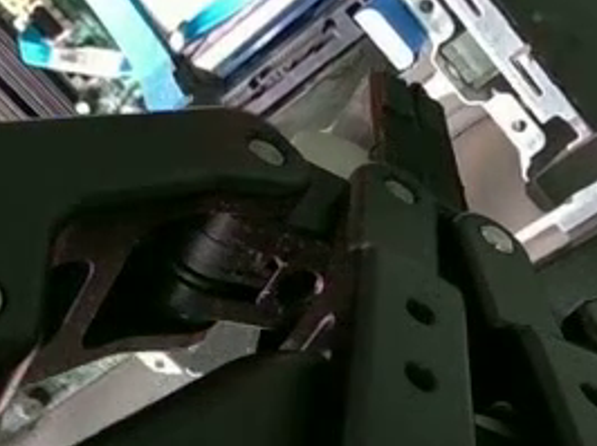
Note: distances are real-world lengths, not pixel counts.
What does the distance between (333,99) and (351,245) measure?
0.113 m

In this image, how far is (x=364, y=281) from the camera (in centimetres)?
9.6

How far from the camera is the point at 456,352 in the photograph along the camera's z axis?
9.2 cm

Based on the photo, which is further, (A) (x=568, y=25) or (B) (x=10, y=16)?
(B) (x=10, y=16)

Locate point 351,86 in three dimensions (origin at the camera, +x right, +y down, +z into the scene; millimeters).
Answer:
(13, -33, 213)

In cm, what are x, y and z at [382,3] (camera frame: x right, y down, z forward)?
(1.9, -4.9, 19.6)

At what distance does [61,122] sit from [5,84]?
297 millimetres

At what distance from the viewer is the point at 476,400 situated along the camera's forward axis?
108mm

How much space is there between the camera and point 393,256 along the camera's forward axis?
0.338 feet

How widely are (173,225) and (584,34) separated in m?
0.107

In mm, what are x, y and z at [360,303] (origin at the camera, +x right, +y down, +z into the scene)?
(6, 8, 93)

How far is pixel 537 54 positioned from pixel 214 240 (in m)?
0.100

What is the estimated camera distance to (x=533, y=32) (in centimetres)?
17.9

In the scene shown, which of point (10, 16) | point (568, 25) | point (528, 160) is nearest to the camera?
point (568, 25)

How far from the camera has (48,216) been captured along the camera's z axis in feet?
0.284

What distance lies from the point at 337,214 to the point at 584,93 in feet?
0.284

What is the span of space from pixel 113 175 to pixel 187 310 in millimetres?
25

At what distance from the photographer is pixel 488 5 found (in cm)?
18.4

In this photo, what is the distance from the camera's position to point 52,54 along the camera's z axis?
0.320 m

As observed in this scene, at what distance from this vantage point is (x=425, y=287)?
0.100 meters

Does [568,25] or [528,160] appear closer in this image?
[568,25]

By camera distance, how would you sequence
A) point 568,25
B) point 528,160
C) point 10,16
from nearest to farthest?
point 568,25 < point 528,160 < point 10,16
